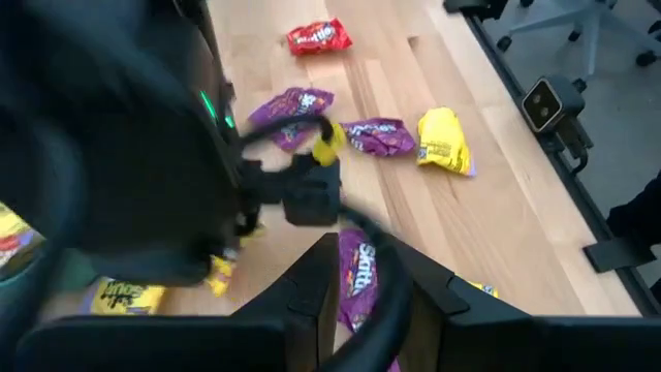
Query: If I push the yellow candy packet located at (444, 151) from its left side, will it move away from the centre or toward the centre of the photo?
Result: away from the centre
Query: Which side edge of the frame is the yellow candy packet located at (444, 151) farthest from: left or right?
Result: left
